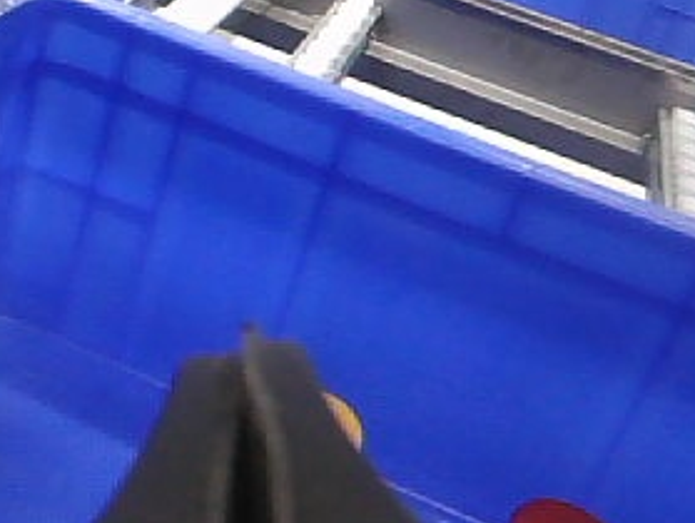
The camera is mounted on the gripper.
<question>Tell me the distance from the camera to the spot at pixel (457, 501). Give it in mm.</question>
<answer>about 534 millimeters</answer>
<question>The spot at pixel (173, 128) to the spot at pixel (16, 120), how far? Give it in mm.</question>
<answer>about 65 millimeters</answer>
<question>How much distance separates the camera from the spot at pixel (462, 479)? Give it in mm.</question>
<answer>about 528 millimeters</answer>
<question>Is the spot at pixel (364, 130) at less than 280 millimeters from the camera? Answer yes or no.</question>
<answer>no</answer>
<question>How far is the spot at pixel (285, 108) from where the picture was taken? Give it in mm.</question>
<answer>about 468 millimeters</answer>
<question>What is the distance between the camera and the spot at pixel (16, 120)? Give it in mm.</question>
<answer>about 483 millimeters</answer>
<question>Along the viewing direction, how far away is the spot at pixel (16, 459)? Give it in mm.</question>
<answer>about 479 millimeters</answer>
